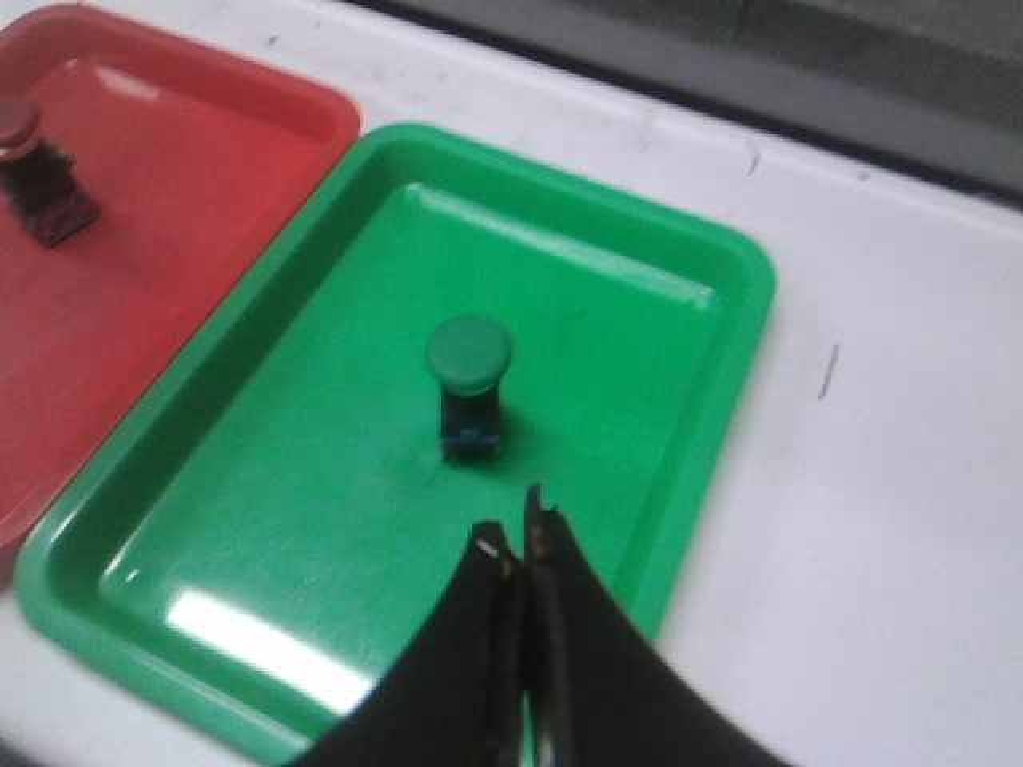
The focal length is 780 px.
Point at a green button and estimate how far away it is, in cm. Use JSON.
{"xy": [470, 344], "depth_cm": 33.9}
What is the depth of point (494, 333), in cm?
34.2
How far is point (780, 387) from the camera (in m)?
0.42
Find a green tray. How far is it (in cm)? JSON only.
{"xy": [258, 542], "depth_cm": 36.5}
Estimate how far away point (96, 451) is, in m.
0.36
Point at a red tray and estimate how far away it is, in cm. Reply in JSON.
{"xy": [197, 144], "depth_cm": 50.6}
